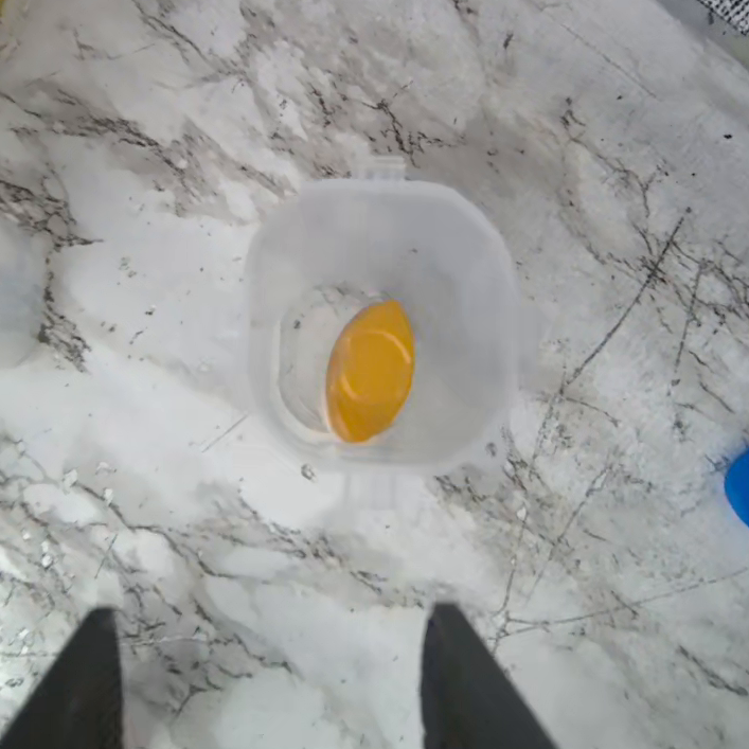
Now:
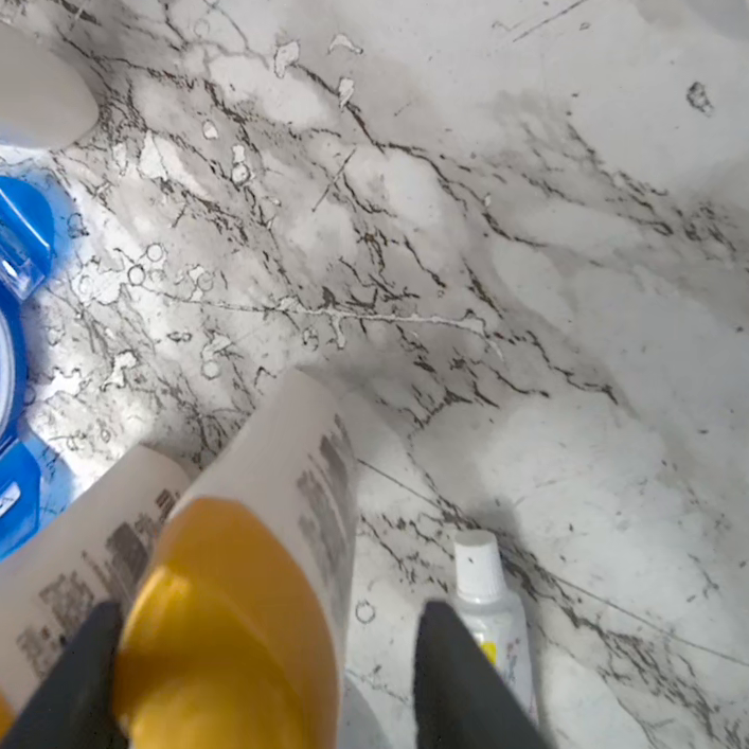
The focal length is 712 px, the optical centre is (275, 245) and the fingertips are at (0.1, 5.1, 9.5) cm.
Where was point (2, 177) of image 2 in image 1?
out of view
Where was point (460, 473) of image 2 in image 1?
[205, 742]
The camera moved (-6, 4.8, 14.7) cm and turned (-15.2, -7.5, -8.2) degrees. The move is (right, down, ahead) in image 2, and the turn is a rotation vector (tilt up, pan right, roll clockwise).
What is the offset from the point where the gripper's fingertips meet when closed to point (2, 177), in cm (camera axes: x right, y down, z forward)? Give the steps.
Match in image 1: out of view, so can't triangulate
Depth ≈ 20.3 cm
Right of the camera = (x - centre x) * depth / focal length = (2 - 275) * 20.3 / 712 = -7.8 cm
Down from the camera = (y - centre y) * depth / focal length = (177 - 245) * 20.3 / 712 = -1.9 cm
From the fingertips = (right, down, depth) - fingertips = (-7.8, -1.9, 20.3) - (0.1, 5.1, 9.5) = (-7.9, -7.0, 10.8) cm
Would closing now pinch that exact spot? no
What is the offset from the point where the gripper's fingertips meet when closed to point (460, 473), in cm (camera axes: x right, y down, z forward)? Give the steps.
Match in image 1: (205, 742)
Lens distortion: small
Corrected for the turn = (205, 742) rotated by (15.2, 7.5, 8.2) degrees = (253, 491)
Shift in x = 253 - 460 = -207 px
Pixels from centre = 253 - 275 = -22 px
Depth = (focal length * move right - pixels from centre * move ahead) / shift = (712 * (-6) - (-22) * 14.7) / (-207) = (-4272 - (-323.4)) / (-207) = -3948.6 / (-207) = 19.1 cm
Right of the camera ≈ 5.0 cm
Down from the camera ≈ 5.7 cm
From the fingertips = (right, down, depth) - fingertips = (5.0, 5.7, 19.1) - (0.1, 5.1, 9.5) = (4.9, 0.6, 9.6) cm
Would closing now pinch that exact spot? no
